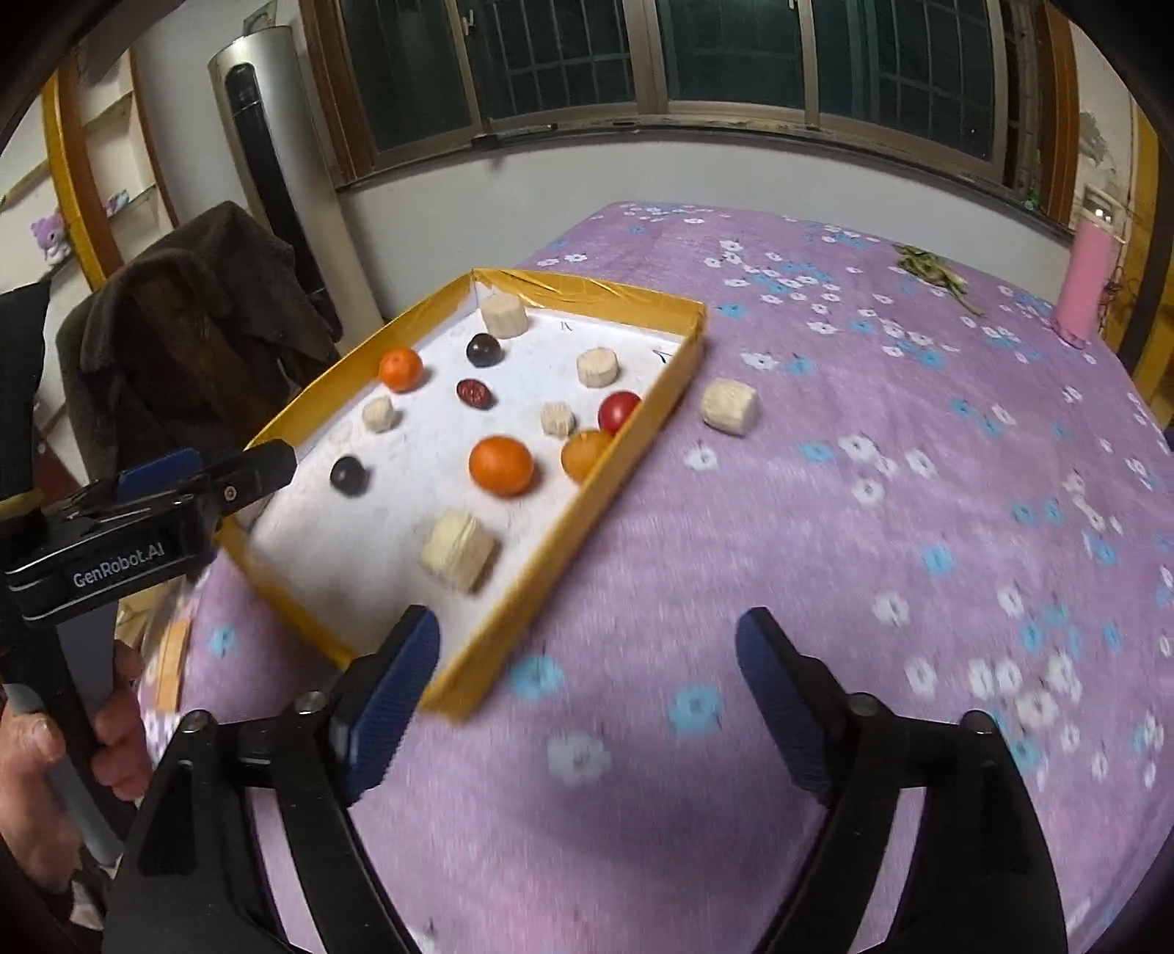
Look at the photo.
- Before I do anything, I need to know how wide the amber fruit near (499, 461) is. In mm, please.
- Around 36 mm across.
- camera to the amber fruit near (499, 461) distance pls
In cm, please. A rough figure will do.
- I'd say 23 cm.
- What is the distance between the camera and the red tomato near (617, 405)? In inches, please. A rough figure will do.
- About 10 in.
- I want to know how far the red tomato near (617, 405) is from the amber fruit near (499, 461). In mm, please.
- ~76 mm
